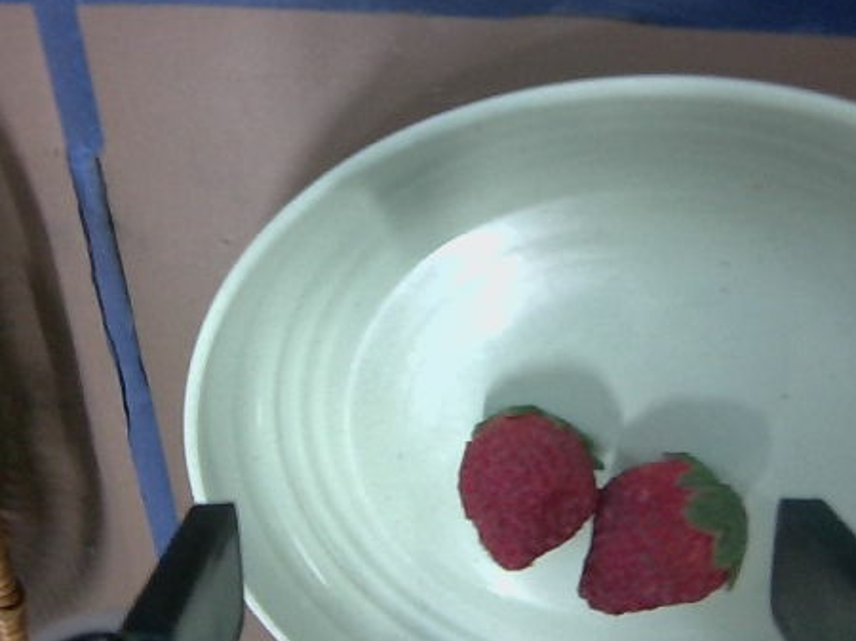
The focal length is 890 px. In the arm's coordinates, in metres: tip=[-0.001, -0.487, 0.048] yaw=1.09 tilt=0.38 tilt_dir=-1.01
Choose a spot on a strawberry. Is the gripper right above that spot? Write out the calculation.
Strawberry: pixel (668, 539)
Spot straight below the gripper: (529, 407)
Error right in the picture ≈ 0.031 m
Error up in the picture ≈ -0.020 m
Picture right, in the arm's axes = (cos(yaw), sin(yaw)) = (cos(1.09), sin(1.09)) = (0.462, 0.887)
Picture up, in the arm's axes = (-sin(yaw), cos(yaw)) = (-0.887, 0.462)
Move = error right × picture right + error up × picture up = 0.031 × (0.462, 0.887) + (-0.020) × (-0.887, 0.462) = (0.032, 0.018) m
New position = tip + move = (-0.001, -0.487) + (0.032, 0.018) = (0.031, -0.469) m
Distance to move = √(0.032² + 0.018²) = 0.037 m
Lined up (within 0.02 m)? 0.037 ≥ 0.02, so no
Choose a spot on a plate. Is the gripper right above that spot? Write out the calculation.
Plate: pixel (765, 280)
Spot straight below the gripper: (529, 407)
Error right in the picture ≈ 0.043 m
Error up in the picture ≈ 0.032 m
Picture right, in the arm's axes = (cos(yaw), sin(yaw)) = (cos(1.09), sin(1.09)) = (0.462, 0.887)
Picture up, in the arm's axes = (-sin(yaw), cos(yaw)) = (-0.887, 0.462)
Move = error right × picture right + error up × picture up = 0.043 × (0.462, 0.887) + 0.032 × (-0.887, 0.462) = (-0.009, 0.053) m
New position = tip + move = (-0.001, -0.487) + (-0.009, 0.053) = (-0.010, -0.434) m
Distance to move = √((-0.009)² + 0.053²) = 0.054 m
Lined up (within 0.02 m)? 0.054 ≥ 0.02, so no
